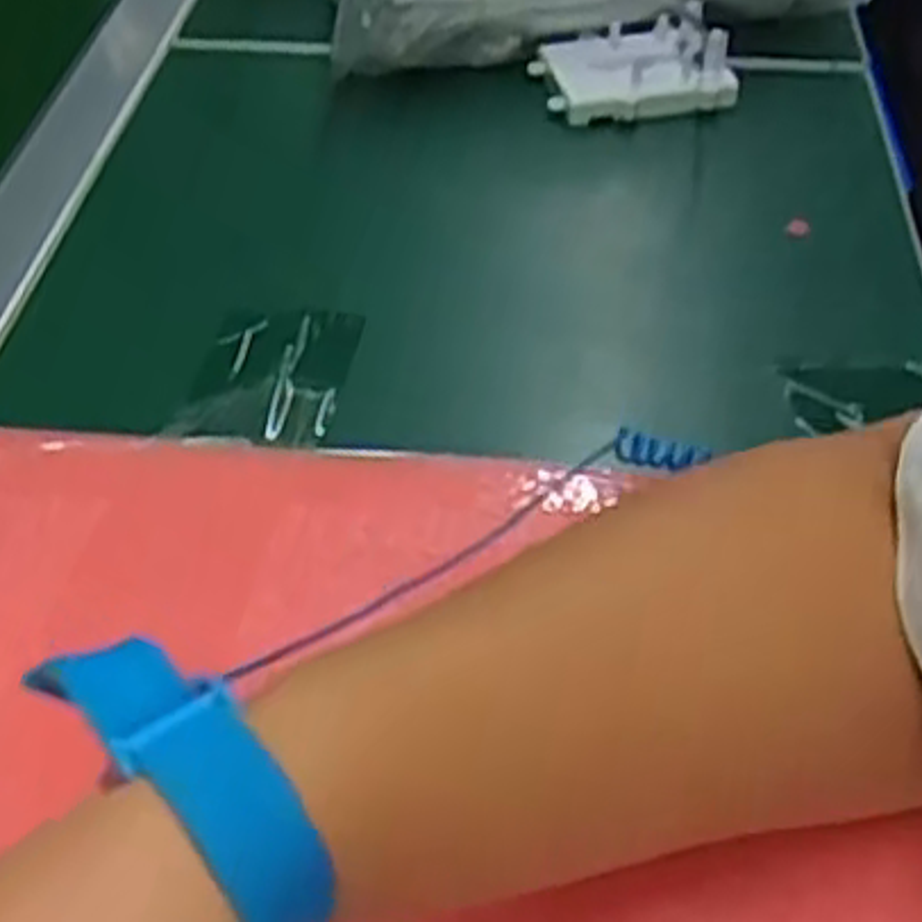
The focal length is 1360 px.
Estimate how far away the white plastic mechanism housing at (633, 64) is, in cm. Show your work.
Endpoints: (546, 104), (727, 52)
Real size ~ 9.0 cm
Size in the image = sqrt((727 - 546)**2 + (104 - 52)**2) = 188 px
Depth = focal length * real size / size in the image = 1360 * 9.0 / 188 = 65.1 cm
